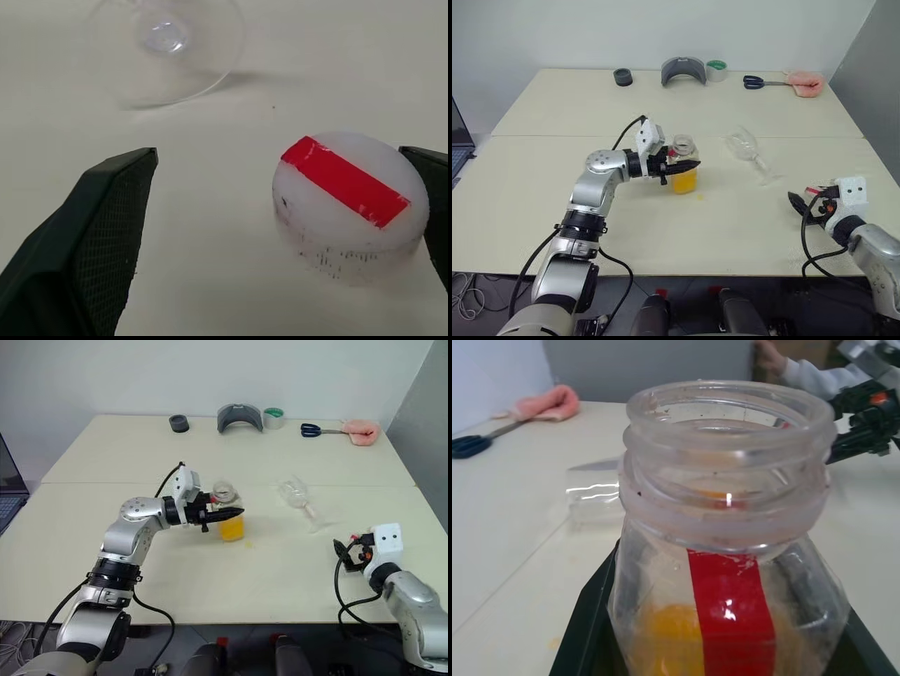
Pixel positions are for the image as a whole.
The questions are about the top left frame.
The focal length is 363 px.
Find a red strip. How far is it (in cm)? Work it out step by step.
Position in the image: (352, 194)
Opposite edges: (294, 145), (396, 216)
Apparent span = sqrt((396 - 294)**2 + (216 - 145)**2) = 124 px
Real span ~ 2.7 cm
Distance from the camera = focal length * real span / apparent span = 363 * 2.7 / 124 = 7.9 cm
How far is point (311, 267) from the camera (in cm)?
8.3
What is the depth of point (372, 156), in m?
0.082
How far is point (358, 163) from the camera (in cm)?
8.1
